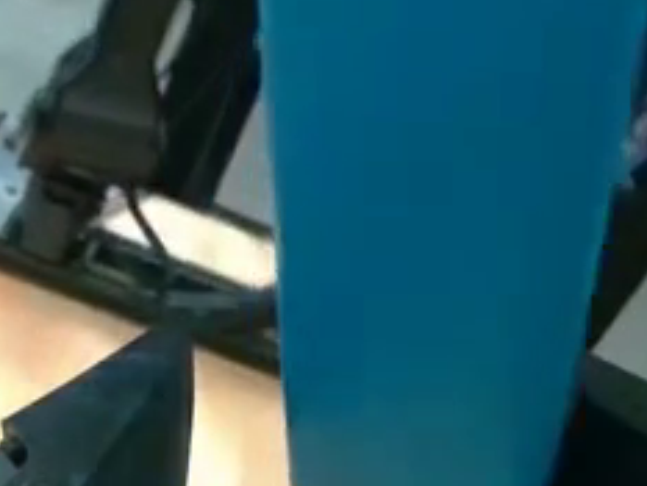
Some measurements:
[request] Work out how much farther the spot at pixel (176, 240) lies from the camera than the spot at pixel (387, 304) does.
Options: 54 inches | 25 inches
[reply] 25 inches
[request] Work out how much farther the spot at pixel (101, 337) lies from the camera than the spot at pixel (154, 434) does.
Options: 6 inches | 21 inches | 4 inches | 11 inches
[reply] 21 inches
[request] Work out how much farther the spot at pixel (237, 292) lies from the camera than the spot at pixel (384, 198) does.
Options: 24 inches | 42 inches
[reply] 24 inches
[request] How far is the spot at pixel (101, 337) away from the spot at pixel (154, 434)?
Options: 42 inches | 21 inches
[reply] 21 inches
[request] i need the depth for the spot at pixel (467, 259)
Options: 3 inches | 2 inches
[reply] 3 inches
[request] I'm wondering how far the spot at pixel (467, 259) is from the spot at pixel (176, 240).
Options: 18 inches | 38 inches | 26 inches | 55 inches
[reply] 26 inches
